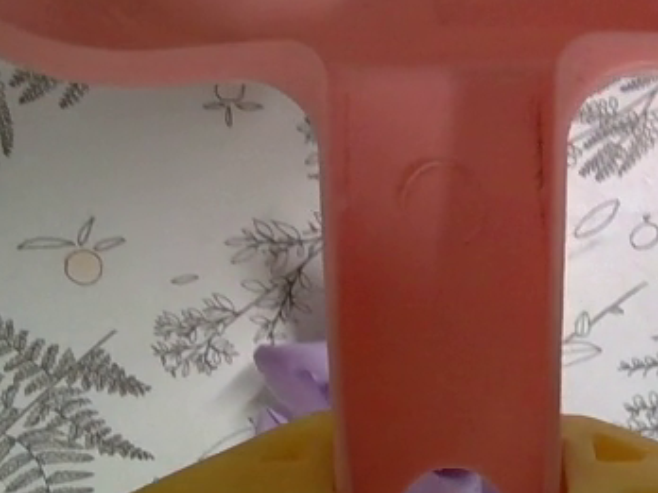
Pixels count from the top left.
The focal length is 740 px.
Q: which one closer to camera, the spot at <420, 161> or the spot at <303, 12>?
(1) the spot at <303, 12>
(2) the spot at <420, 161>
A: 2
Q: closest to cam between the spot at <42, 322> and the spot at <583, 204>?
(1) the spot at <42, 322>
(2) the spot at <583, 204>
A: 2
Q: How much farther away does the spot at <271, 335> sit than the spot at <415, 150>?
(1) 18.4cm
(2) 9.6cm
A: 2
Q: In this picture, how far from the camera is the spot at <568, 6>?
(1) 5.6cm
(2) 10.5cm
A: 2
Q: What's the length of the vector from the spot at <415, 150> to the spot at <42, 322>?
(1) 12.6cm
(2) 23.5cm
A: 1
